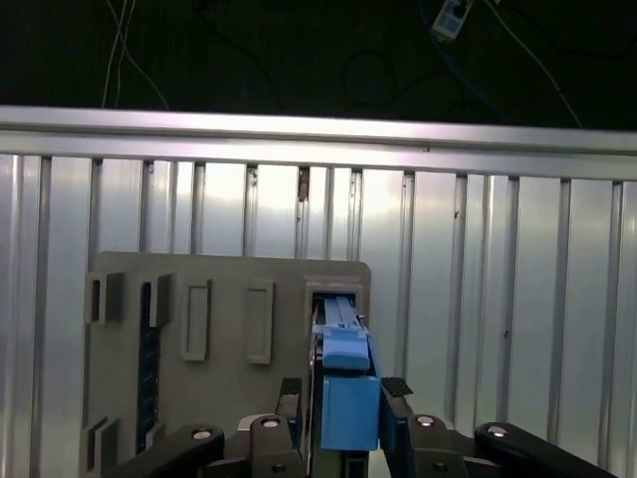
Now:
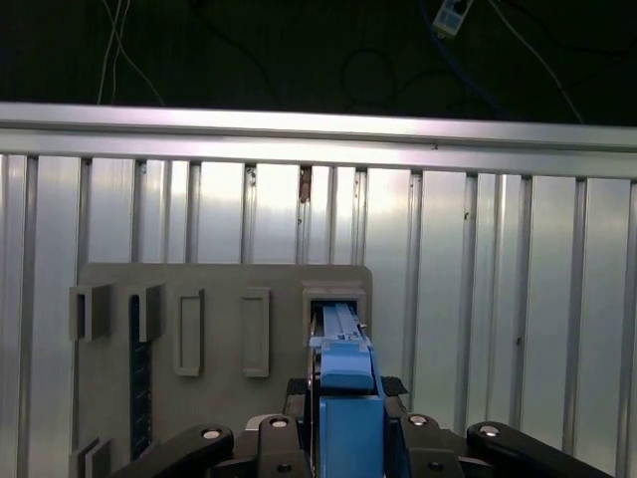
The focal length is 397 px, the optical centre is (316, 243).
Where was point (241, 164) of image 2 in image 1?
[243, 165]
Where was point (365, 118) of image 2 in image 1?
[361, 121]
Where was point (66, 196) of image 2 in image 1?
[78, 195]
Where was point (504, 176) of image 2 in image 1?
[492, 177]
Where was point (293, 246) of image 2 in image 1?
[292, 243]
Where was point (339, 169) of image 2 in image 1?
[336, 170]
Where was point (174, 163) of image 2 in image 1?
[180, 164]
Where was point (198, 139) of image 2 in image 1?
[203, 142]
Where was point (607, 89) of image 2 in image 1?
[605, 92]
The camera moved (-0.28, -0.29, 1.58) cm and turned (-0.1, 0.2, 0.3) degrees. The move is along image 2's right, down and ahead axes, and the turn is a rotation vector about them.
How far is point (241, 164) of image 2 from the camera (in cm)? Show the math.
In image 1: (243, 165)
Lens distortion: small
With the camera's turn undone = (243, 165) rotated by (0.1, -0.2, -0.3) degrees = (241, 165)
Parallax in y = 165 − 164 = 1 px, too small to triangulate
Depth by eye ≈ 28.5 cm
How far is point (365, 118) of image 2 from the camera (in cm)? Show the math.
In image 1: (361, 121)
Lens distortion: small
With the camera's turn undone = (361, 121) rotated by (0.1, -0.2, -0.3) degrees = (359, 120)
Parallax in x = 359 − 365 = -6 px, too small to triangulate
Depth by eye ≈ 28.2 cm
